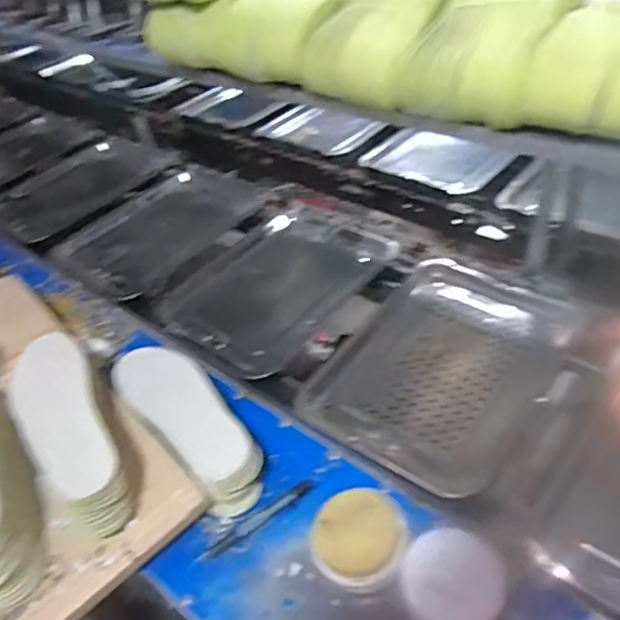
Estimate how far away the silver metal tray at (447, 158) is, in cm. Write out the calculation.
Edges: (359, 163), (516, 154)
Real size across the line of sight ~ 32.7 cm
Size in pixels = sqrt((516 - 359)**2 + (163 - 154)**2) = 157 px
Focal length ~ 580 px
Distance from the camera = focal length * real size / size in pixels = 580 * 32.7 / 157 = 120.8 cm
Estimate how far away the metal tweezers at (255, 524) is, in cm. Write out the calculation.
Edges: (200, 557), (311, 485)
Real size across the line of sight ~ 15.9 cm
Size in pixels = sqrt((311 - 200)**2 + (557 - 485)**2) = 132 px
Distance from the camera = focal length * real size / size in pixels = 580 * 15.9 / 132 = 69.9 cm
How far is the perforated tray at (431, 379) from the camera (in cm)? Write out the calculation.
Edges: (491, 275), (378, 464)
Real size across the line of sight ~ 30.1 cm
Size in pixels = sqrt((491 - 378)**2 + (464 - 275)**2) = 220 px
Distance from the camera = focal length * real size / size in pixels = 580 * 30.1 / 220 = 79.4 cm
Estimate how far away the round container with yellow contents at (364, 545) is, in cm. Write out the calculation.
Edges: (358, 487), (358, 589)
Real size across the line of sight ~ 11.2 cm
Size in pixels = 589 - 487 = 102 px
Distance from the camera = focal length * real size / size in pixels = 580 * 11.2 / 102 = 63.7 cm
